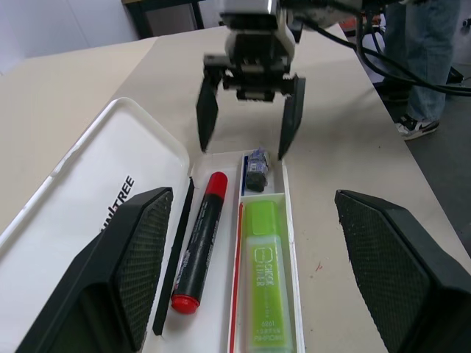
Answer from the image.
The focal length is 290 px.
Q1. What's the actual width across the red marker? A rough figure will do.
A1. about 18 millimeters

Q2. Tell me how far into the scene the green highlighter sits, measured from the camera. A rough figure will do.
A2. about 180 millimeters

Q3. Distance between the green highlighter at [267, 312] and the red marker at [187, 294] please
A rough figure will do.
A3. about 54 millimeters

